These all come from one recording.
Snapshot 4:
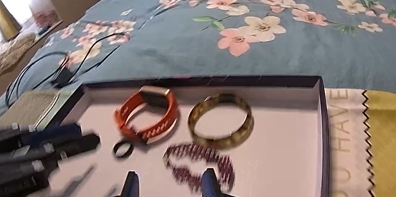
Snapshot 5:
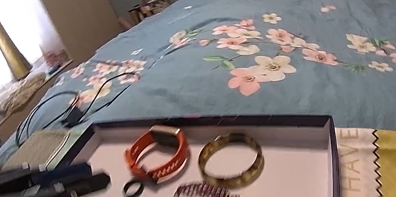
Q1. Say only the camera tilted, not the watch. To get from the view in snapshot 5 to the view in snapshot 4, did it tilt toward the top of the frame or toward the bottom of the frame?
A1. toward the bottom of the frame

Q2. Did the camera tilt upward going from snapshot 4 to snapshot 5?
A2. yes

